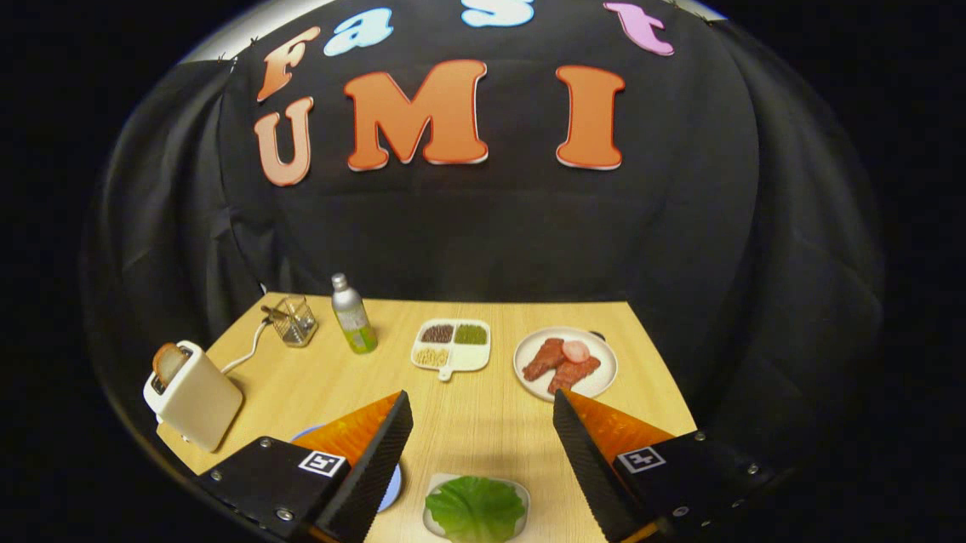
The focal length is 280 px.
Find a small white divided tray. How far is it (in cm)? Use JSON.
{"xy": [470, 357], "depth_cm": 53.2}
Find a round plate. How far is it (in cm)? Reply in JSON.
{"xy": [595, 384], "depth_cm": 43.8}
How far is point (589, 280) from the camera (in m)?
0.621
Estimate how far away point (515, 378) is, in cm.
47.7
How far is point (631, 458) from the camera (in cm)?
6.3
